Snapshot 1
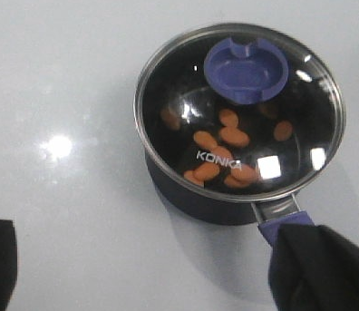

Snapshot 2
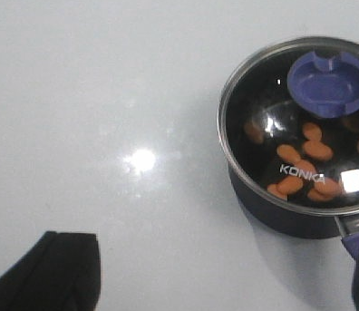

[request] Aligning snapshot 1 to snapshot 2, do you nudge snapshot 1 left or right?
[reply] Right.
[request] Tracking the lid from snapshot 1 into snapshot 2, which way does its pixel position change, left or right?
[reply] Right.
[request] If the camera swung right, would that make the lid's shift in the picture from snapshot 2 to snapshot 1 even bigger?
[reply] Yes.
